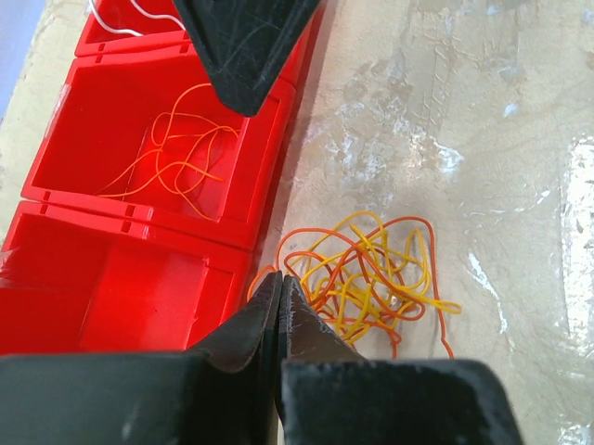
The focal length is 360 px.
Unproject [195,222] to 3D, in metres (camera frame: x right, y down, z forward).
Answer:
(-0.065, -0.001, 0.219)

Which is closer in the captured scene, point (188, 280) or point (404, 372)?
point (404, 372)

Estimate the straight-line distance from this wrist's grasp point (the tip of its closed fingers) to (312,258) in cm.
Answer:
10.0

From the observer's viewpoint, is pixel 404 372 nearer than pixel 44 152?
Yes

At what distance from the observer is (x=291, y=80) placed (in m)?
0.256

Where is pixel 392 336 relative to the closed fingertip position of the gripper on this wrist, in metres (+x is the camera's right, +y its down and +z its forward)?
(0.060, 0.041, 0.063)

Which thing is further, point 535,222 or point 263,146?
point 263,146

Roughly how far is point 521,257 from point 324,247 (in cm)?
11.6

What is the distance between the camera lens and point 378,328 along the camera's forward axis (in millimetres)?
218

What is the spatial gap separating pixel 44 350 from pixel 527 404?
1.104 feet

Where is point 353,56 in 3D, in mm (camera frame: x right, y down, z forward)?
(39, -130, 276)

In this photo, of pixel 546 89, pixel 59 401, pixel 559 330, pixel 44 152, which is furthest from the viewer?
pixel 44 152

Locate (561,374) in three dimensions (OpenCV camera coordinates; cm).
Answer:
(12.8, 7.4, 17.8)

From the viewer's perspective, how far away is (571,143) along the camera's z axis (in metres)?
0.202

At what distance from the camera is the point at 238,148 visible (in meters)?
0.239

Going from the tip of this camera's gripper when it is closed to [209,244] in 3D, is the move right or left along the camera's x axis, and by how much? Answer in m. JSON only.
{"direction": "left", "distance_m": 0.049}

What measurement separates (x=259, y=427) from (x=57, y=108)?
11.99 inches

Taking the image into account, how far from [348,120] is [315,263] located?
0.350 ft

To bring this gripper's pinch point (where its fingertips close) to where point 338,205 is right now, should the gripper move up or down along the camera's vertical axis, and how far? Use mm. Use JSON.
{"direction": "up", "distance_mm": 38}

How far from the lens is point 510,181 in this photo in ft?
0.687

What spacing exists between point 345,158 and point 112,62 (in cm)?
18.6

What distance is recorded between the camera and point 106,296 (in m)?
0.314

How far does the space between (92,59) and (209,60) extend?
23.6 cm

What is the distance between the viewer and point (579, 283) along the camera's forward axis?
18.4 centimetres

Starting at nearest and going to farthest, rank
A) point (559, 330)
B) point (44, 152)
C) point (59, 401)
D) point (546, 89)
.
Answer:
point (59, 401)
point (559, 330)
point (546, 89)
point (44, 152)

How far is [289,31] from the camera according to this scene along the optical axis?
3.70 inches

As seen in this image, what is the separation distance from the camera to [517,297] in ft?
0.635
